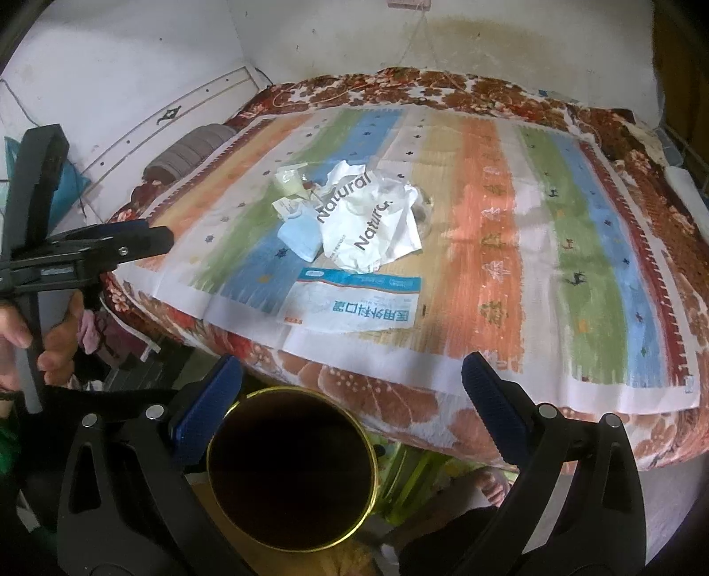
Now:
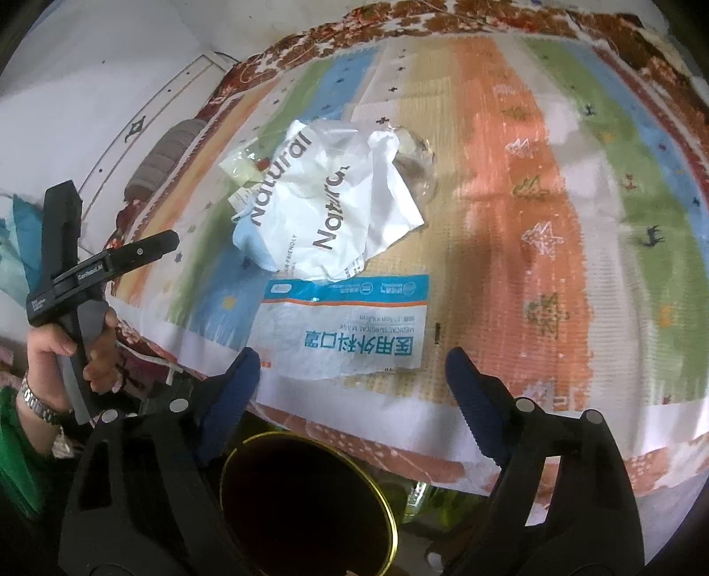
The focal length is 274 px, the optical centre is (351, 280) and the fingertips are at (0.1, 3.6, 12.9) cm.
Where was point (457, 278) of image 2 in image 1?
[438, 283]
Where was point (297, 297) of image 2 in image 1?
[328, 280]
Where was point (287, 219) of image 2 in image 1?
[341, 224]
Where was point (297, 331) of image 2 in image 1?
[327, 300]
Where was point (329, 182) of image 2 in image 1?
[378, 208]
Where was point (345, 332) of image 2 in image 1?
[363, 304]
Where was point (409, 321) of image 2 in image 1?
[407, 302]
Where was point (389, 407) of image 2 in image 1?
[390, 354]
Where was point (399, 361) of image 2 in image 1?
[399, 324]
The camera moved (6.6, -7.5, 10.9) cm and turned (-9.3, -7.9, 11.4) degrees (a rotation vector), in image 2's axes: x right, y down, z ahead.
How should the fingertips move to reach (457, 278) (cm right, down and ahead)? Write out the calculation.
Same point in image 1: (438, 283)
Lens distortion: small
Corrected for the turn = (438, 283) rotated by (9.3, 7.9, -11.4) degrees = (478, 215)
Disparity in y = 215 - 278 = -63 px
Pixels from centre = 215 - 280 = -65 px
Depth = (focal length * move down - pixels from centre * move ahead) / disparity = (274 * (-7.5) - (-65) * 10.9) / (-63) = (-2055 - (-708.5)) / (-63) = -1346.5 / (-63) = 21.4 cm
Right of the camera ≈ 8.7 cm
Down from the camera ≈ -0.2 cm
Offset = (right, down, depth) - fingertips = (8.7, -0.2, 21.4) - (0.1, 3.6, 12.9) = (8.6, -3.8, 8.5) cm
Between the fingers? no
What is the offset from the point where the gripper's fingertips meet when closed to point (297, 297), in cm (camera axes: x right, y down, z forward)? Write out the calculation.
Same point in image 1: (328, 280)
Lens distortion: small
Corrected for the turn = (328, 280) rotated by (9.3, 7.9, -11.4) degrees = (362, 236)
Disparity in x = 362 - 297 = 65 px
Pixels from centre = 362 - 351 = 11 px
Depth = (focal length * move right - pixels from centre * move ahead) / disparity = (274 * 6.6 - 11 * 10.9) / 65 = (1808.4 - 119.9) / 65 = 1688.5 / 65 = 26.0 cm
Right of the camera = (x - centre x) * depth / focal length = (297 - 351) * 26.0 / 274 = -5.1 cm
Down from the camera = (y - centre y) * depth / focal length = (297 - 280) * 26.0 / 274 = 1.6 cm
Offset = (right, down, depth) - fingertips = (-5.1, 1.6, 26.0) - (0.1, 3.6, 12.9) = (-5.2, -2.0, 13.1) cm
Between the fingers? no
